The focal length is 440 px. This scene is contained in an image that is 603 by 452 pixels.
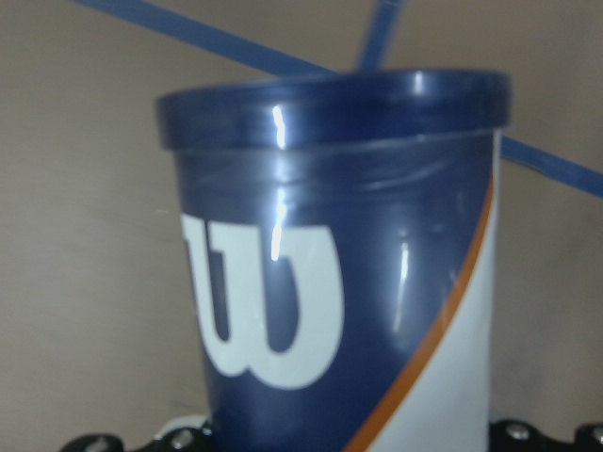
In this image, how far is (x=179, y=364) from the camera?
21.8 cm

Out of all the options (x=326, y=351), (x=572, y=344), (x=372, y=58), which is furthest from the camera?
(x=572, y=344)

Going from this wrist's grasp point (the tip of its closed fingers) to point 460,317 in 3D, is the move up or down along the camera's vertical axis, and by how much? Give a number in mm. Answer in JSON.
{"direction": "up", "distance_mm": 34}

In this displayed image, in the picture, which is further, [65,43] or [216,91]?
[65,43]

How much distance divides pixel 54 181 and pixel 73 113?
0.107ft

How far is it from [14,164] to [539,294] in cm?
25.3

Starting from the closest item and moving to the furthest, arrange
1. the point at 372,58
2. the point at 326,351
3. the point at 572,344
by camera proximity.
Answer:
the point at 326,351 → the point at 372,58 → the point at 572,344

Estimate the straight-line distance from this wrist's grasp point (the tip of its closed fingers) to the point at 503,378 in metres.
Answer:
0.106

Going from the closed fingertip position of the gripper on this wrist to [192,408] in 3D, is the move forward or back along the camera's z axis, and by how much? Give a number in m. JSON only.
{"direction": "forward", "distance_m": 0.063}

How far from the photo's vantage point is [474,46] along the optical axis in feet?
0.615

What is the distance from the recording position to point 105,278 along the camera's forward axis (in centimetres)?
21.0

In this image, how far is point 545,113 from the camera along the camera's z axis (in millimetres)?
193

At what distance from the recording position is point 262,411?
11.1cm

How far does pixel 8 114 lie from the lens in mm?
196

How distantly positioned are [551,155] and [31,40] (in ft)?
0.771

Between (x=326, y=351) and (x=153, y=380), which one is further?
(x=153, y=380)

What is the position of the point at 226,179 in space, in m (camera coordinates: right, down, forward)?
(-0.018, -0.011, 0.104)

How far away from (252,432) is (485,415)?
6.2 cm

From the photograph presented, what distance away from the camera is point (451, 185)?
0.103 m

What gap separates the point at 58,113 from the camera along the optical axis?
0.195 metres

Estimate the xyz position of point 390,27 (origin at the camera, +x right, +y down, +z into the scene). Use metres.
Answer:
(0.038, -0.086, 0.187)

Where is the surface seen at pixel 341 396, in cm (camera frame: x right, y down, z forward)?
(0.9, 4.1, 10.5)

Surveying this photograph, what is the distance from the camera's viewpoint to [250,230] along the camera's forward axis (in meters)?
0.104

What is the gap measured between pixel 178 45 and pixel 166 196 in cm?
6.6

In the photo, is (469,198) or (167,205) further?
(167,205)

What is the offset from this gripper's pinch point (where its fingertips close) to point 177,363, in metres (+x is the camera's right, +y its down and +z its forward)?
(-0.075, 0.010, 0.058)

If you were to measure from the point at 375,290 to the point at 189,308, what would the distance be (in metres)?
0.134
